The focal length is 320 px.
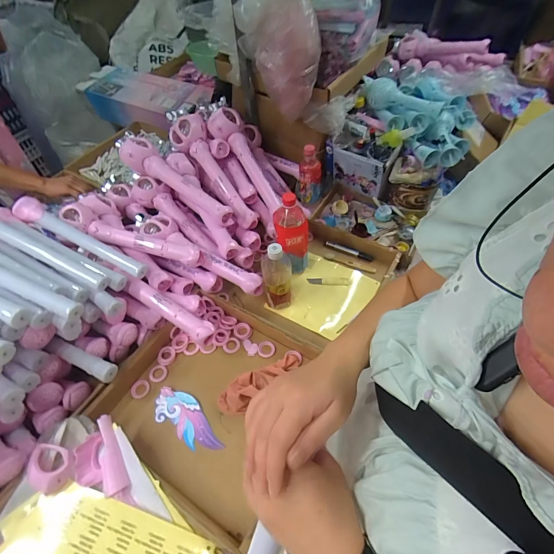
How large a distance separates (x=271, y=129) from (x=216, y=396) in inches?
28.79

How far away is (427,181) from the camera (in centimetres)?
85.3

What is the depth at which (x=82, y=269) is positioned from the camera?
1.991 ft

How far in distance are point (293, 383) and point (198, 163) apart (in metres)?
0.73

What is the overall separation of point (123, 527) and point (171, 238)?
54.0cm

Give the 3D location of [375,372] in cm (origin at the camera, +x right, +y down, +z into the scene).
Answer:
(9.7, 9.4, 31.5)

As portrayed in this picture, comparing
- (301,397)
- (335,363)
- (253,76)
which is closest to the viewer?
(301,397)

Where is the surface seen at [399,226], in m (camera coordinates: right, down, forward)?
(0.347, -0.143, 0.899)

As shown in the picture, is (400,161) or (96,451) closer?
(96,451)

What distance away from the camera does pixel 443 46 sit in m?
1.28

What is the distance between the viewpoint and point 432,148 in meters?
0.85

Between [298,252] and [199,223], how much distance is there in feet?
0.96

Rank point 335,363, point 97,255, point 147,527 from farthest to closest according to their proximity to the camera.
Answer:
point 97,255 → point 147,527 → point 335,363

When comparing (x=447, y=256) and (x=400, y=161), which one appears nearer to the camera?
(x=447, y=256)

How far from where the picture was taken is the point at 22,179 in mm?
845

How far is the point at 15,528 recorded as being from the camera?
490 millimetres

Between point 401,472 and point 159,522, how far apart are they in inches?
17.23

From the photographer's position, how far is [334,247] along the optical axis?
874 mm

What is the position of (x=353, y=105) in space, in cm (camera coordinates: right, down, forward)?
(20.7, -46.8, 86.8)

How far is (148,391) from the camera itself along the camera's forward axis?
66.0 cm

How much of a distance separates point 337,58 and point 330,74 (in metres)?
0.04

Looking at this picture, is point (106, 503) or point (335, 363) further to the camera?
point (106, 503)

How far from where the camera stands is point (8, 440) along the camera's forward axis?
556 mm
